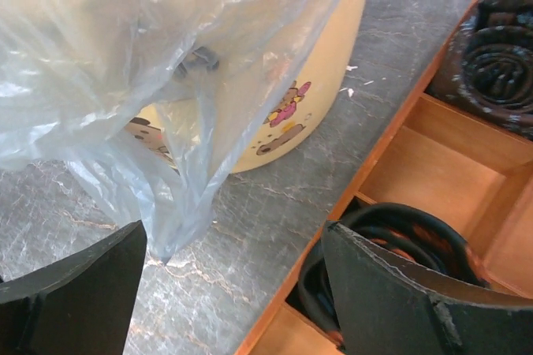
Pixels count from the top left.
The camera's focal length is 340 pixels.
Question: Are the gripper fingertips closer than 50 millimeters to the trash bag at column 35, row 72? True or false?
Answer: False.

